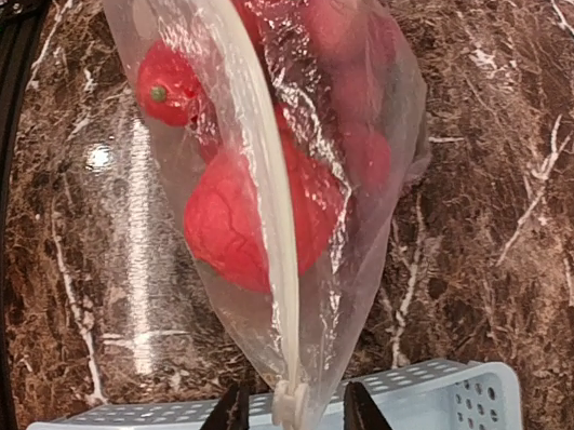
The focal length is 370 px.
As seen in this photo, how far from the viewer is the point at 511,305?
9.89 inches

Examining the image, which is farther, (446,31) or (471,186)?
(446,31)

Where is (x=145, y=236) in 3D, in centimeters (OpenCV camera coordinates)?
(-10.9, 1.6, 27.1)

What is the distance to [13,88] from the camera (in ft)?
1.01

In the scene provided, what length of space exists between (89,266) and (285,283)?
23.1 centimetres

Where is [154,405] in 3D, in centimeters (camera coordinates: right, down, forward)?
(-9.7, 13.8, 23.3)

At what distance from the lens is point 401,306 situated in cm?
25.5

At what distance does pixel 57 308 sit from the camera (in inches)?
10.25

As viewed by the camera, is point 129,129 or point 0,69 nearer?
point 129,129

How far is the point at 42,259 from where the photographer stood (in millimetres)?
269

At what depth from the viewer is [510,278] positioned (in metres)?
0.26

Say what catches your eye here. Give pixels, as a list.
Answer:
- white slider [291,403]

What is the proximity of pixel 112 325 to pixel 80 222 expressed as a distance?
0.292 feet

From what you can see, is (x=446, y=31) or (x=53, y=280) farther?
(x=446, y=31)

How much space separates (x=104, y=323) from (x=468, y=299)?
0.925ft

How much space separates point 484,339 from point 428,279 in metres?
0.07

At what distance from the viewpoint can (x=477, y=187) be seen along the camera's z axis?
0.27 m

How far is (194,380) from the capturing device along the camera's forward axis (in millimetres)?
248
